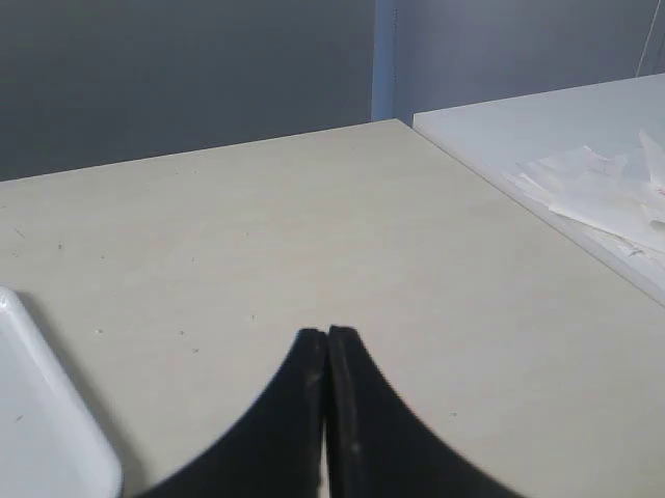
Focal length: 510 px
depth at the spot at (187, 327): 15 inches
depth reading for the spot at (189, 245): 18 inches
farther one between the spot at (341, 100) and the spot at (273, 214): the spot at (341, 100)
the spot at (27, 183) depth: 22 inches
